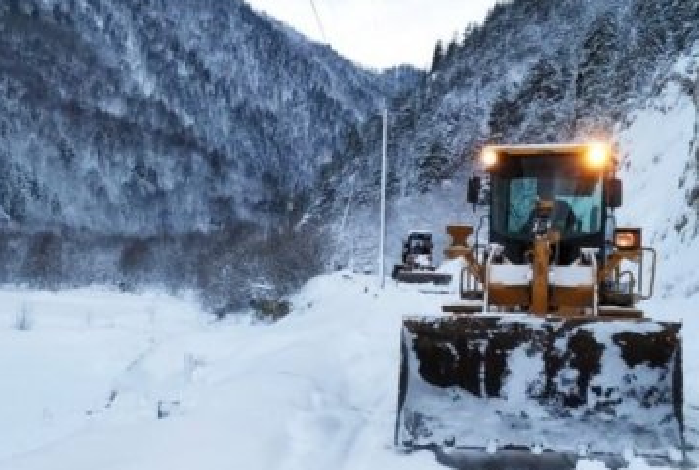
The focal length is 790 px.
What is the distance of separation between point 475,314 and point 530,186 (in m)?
2.63

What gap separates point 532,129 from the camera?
7051cm

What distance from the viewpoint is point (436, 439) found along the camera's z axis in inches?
293

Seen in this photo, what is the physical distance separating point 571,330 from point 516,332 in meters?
0.53

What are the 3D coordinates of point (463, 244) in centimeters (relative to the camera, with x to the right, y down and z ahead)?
(140, 13, 953)

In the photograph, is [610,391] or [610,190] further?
[610,190]

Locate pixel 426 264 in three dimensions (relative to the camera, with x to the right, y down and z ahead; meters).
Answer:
(3.57, 1.37, 35.71)

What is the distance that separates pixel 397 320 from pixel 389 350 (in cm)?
439

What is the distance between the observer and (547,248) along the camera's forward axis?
8942mm

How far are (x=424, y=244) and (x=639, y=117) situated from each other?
21096 mm

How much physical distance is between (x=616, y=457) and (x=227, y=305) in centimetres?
4611

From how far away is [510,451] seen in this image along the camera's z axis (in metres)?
7.38

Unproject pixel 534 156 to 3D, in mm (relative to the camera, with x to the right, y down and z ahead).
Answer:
(2386, -983, 10142)

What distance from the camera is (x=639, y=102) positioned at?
53.5m

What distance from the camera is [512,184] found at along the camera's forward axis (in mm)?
10200

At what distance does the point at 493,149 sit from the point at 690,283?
805 cm

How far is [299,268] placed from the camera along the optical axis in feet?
164

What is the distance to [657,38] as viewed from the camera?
5809 cm

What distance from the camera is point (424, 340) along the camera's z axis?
7.80 metres
